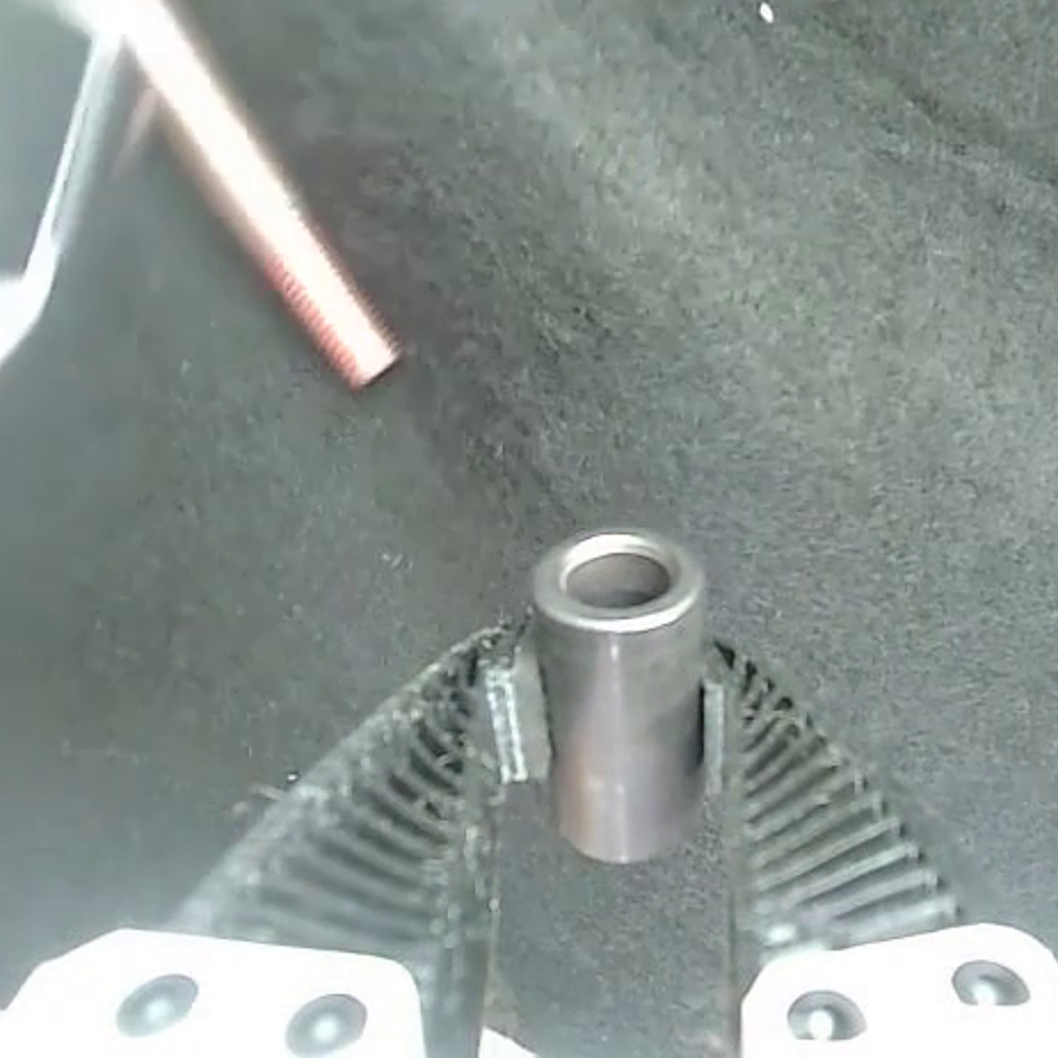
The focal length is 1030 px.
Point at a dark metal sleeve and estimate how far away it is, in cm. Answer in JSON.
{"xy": [618, 670], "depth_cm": 11.4}
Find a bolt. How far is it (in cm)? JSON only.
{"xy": [261, 202], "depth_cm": 17.8}
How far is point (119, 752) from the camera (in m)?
0.203
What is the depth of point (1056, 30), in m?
0.178
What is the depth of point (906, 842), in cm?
9.3
